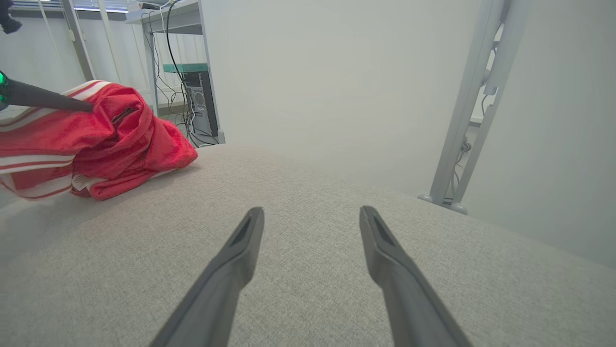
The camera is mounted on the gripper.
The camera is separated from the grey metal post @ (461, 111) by 18.4 inches.
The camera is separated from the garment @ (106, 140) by 10.8 inches.
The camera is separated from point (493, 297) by 6.8 inches.
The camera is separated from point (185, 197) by 11.7 inches.
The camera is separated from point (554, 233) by 16.9 inches.
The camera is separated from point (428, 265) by 7.8 inches.
